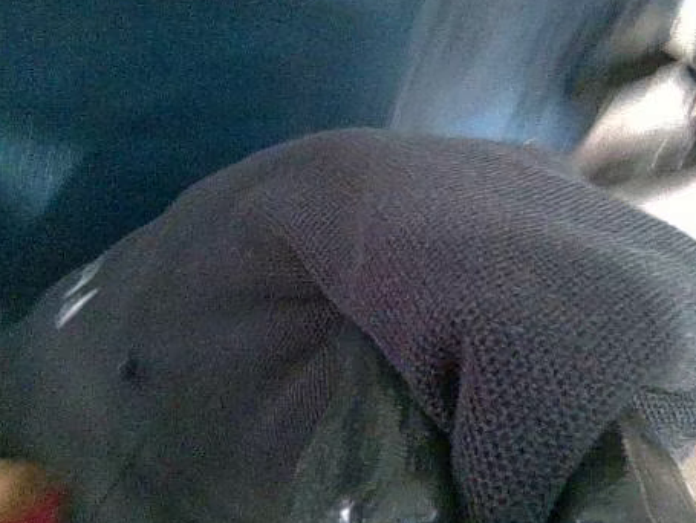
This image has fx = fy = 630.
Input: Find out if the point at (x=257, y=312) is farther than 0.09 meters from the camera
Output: Yes.
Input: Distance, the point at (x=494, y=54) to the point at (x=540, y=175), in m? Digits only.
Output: 0.238
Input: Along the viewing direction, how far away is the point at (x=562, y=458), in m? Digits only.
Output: 0.057
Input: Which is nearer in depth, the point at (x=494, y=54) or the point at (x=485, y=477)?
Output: point at (x=485, y=477)
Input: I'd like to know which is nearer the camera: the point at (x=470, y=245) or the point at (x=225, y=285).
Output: point at (x=470, y=245)
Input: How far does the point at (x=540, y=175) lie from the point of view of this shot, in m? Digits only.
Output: 0.081
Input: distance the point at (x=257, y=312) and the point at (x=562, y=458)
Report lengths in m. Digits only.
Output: 0.067
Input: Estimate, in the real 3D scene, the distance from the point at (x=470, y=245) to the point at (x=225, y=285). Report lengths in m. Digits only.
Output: 0.061
